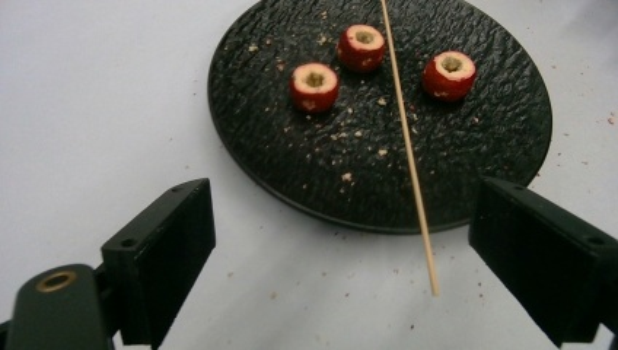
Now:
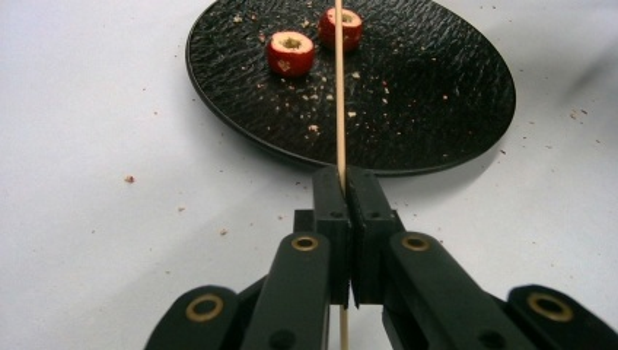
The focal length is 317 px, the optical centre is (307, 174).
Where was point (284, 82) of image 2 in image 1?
[310, 119]
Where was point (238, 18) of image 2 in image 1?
[253, 46]
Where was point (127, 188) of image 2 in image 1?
hidden
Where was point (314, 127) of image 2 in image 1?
[347, 176]
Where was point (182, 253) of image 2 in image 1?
[239, 320]
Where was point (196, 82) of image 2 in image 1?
[224, 140]
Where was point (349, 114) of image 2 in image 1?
[379, 152]
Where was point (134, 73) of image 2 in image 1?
[157, 120]
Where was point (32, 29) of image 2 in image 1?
[48, 79]
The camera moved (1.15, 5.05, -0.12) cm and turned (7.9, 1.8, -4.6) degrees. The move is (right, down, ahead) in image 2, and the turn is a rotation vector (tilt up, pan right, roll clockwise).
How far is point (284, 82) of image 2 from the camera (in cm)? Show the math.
Same point in image 1: (310, 119)
Lens distortion: small
With the camera's turn undone = (310, 119) rotated by (-7.9, -1.8, 4.6) degrees = (303, 163)
Shift in y = 163 − 82 = 81 px
Pixels from centre = 163 − 174 = -11 px
Depth = (focal length × move down − pixels from centre × move ahead) ÷ shift = (317 × 5.05 − (-11) × (-0.12)) ÷ 81 = (1600.85 − 1.32) ÷ 81 = 1599.53 ÷ 81 = 19.7 cm
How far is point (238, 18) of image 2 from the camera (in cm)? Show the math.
Same point in image 1: (253, 46)
Lens distortion: small
With the camera's turn undone = (253, 46) rotated by (-7.9, -1.8, 4.6) degrees = (254, 90)
Shift in y = 90 − 18 = 72 px
Pixels from centre = 90 − 174 = -84 px
Depth = (focal length × move down − pixels from centre × move ahead) ÷ shift = (317 × 5.05 − (-84) × (-0.12)) ÷ 72 = (1600.85 − 10.08) ÷ 72 = 1590.77 ÷ 72 = 22.1 cm
